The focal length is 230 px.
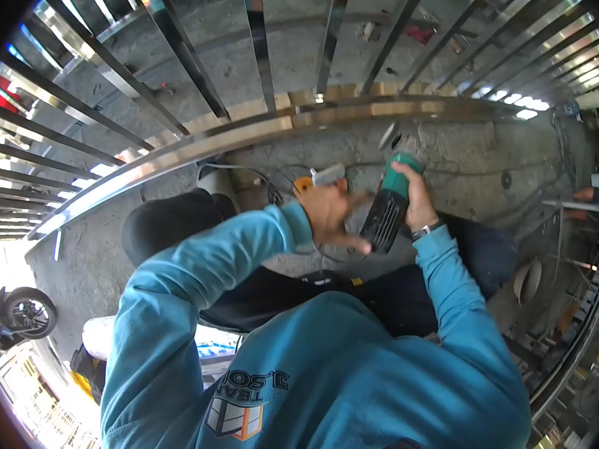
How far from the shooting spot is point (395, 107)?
59.1cm

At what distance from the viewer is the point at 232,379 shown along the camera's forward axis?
0.581ft

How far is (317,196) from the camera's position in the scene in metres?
0.353

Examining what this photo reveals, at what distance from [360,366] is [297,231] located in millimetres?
206

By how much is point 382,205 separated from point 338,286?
15.06 inches

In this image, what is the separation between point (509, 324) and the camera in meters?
0.992

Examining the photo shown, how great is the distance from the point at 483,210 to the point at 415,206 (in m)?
0.846

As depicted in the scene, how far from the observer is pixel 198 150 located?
1.219m

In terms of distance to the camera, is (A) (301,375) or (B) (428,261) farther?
(B) (428,261)

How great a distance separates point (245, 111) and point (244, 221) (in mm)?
415

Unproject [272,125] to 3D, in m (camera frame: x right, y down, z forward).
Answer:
(-0.101, -0.363, 0.790)

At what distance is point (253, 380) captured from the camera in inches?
7.27

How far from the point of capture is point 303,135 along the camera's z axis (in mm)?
800

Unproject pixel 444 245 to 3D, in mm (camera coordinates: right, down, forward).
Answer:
(246, 36, 335)

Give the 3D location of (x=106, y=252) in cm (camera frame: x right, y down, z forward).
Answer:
(-92.8, 12.9, 81.1)

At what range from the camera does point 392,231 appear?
372 mm

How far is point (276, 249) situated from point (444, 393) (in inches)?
11.30

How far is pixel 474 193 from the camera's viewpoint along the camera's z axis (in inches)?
33.55

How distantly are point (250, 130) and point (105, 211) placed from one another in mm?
751
